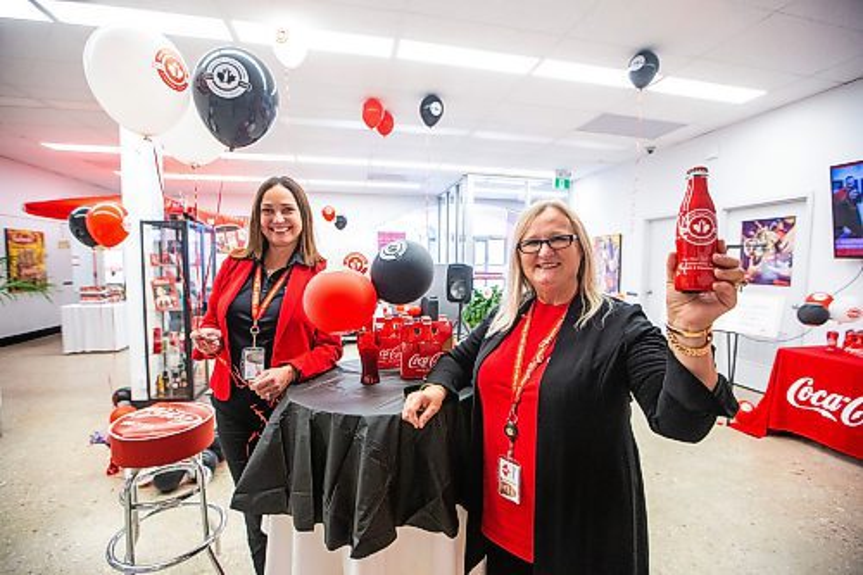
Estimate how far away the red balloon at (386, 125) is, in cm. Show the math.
Opposite edges: (392, 113), (381, 135)
True size ≈ 24.5 cm
Apparent size = √((392 − 381)² + (135 − 113)²) = 25 px
Focal length ≈ 410 px
Depth = focal length × true size ÷ apparent size = 410 × 24.5 ÷ 25 = 401.8 cm
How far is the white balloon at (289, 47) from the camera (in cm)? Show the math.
Opposite edges: (289, 27), (289, 69)
True size ≈ 27.4 cm
Apparent size = 69 − 27 = 42 px
Depth = focal length × true size ÷ apparent size = 410 × 27.4 ÷ 42 = 267.5 cm
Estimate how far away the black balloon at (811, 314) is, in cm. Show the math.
Opposite edges: (796, 314), (830, 314)
True size ≈ 26.5 cm
Apparent size = 830 − 796 = 34 px
Depth = focal length × true size ÷ apparent size = 410 × 26.5 ÷ 34 = 319.6 cm
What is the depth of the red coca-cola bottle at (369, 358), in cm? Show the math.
Opposite edges: (366, 327), (372, 385)
True size ≈ 19.6 cm
Apparent size = √((372 − 366)² + (385 − 327)²) = 58 px
Depth = focal length × true size ÷ apparent size = 410 × 19.6 ÷ 58 = 138.6 cm
